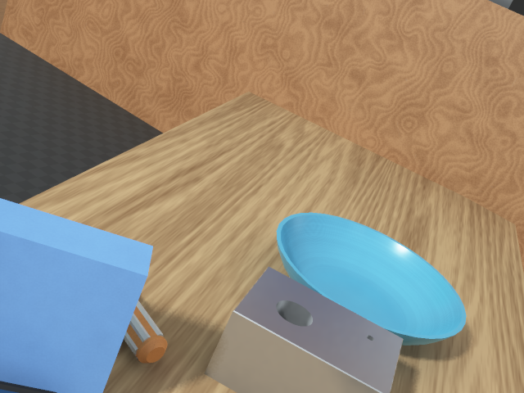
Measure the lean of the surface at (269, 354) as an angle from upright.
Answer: Around 0 deg.
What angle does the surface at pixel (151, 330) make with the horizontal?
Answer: Around 7 deg.
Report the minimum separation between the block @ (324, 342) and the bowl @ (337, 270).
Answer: Around 0.018 meters.
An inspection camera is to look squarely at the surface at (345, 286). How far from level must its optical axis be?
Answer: Around 90 deg.
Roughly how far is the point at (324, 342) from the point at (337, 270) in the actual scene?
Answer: Around 0.166 meters.
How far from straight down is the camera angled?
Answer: Around 67 deg.
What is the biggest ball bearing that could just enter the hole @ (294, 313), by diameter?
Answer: Around 0.021 meters.
